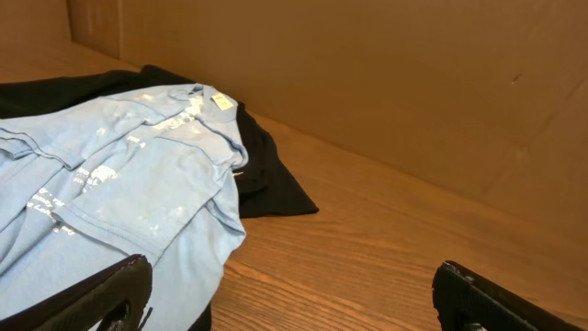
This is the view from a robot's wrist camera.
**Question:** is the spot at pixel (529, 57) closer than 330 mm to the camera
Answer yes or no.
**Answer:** No.

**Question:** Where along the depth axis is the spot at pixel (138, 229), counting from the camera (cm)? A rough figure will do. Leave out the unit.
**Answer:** 25

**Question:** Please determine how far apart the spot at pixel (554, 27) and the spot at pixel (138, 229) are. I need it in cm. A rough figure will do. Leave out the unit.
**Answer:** 63

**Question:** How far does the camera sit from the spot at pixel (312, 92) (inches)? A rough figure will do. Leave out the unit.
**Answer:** 23

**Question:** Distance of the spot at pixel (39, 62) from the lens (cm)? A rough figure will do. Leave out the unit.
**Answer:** 49

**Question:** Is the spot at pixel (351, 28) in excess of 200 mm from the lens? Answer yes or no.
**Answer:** Yes.

